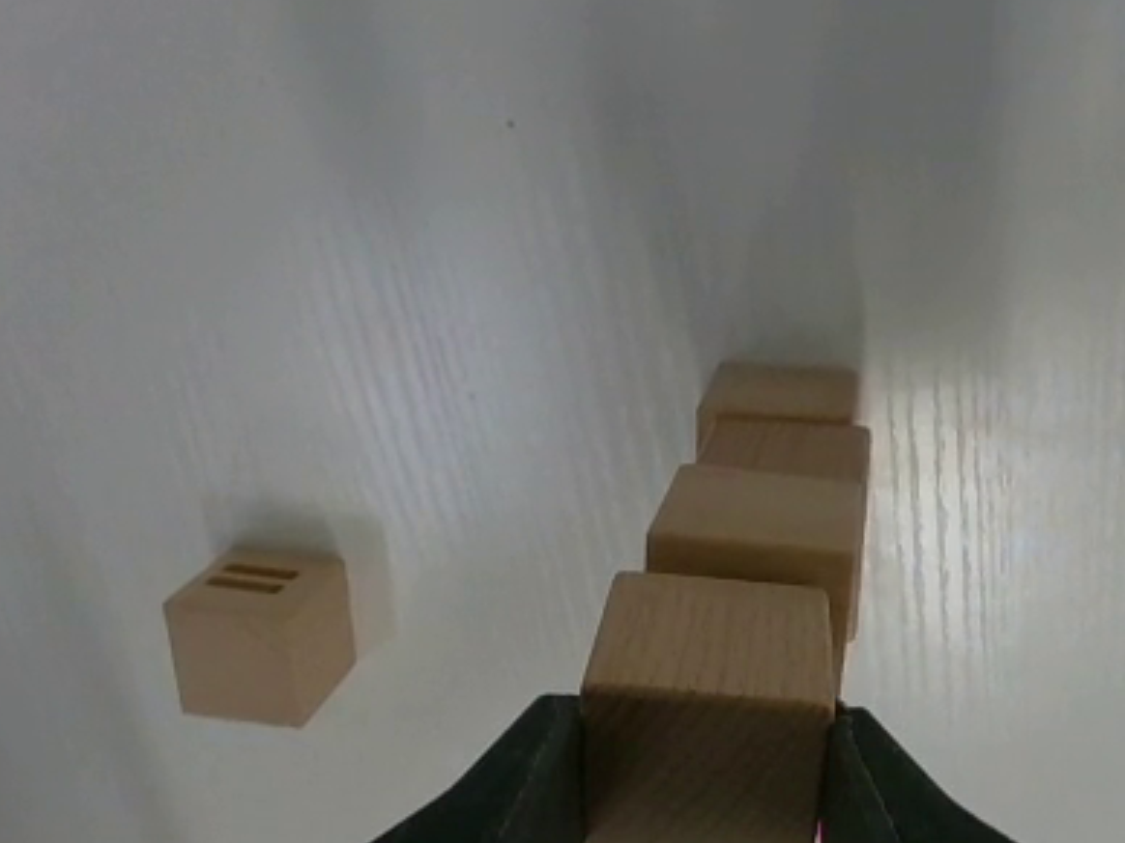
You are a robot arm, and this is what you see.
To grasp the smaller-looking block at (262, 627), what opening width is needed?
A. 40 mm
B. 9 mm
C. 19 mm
A. 40 mm
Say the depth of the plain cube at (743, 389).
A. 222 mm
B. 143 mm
A. 222 mm
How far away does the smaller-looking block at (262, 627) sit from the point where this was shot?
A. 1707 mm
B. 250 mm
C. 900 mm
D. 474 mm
B. 250 mm
